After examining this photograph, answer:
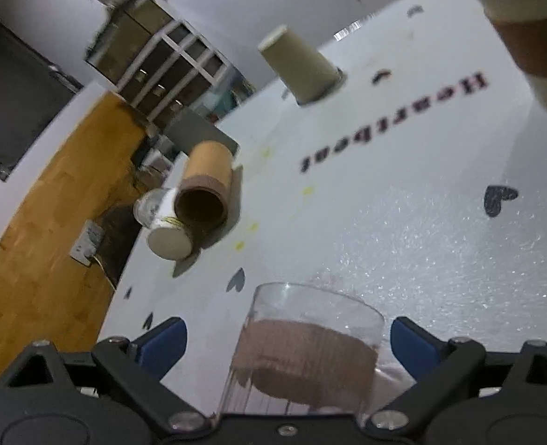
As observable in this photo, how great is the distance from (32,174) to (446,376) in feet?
4.688

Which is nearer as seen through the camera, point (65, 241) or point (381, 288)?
point (381, 288)

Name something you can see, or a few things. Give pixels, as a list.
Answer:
- mug (307,359)

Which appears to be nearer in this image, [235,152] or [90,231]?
[235,152]

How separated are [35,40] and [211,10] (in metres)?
0.952

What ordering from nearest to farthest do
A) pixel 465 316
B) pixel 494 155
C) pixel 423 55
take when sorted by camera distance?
pixel 465 316, pixel 494 155, pixel 423 55

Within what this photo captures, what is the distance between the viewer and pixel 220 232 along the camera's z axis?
43.2cm

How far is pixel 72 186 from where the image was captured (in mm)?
1202

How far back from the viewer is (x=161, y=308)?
1.439 feet

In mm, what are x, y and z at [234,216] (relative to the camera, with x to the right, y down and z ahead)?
(-49, -7, 431)

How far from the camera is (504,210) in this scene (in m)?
0.176

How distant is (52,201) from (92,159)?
26.6 centimetres

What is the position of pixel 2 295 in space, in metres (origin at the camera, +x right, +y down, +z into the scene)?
(-0.917, 0.232, 0.885)

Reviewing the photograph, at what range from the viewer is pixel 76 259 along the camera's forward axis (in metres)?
1.118

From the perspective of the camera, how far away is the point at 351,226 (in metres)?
0.268

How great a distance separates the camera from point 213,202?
18.10 inches

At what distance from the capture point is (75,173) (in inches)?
48.28

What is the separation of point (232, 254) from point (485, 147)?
0.893 feet
